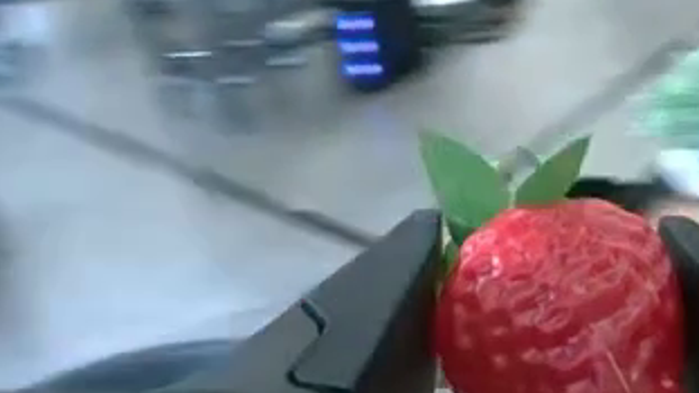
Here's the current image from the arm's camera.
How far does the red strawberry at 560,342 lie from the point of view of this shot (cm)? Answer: Approximately 7.8 centimetres.
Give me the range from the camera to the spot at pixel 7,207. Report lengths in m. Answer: Depth: 3.522 metres.
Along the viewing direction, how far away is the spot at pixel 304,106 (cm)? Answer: About 402.3 centimetres.
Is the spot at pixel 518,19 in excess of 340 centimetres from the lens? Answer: yep
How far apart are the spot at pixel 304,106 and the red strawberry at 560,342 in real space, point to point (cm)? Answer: Roughly 398.6 centimetres.
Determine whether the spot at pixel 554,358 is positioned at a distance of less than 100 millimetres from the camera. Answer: yep
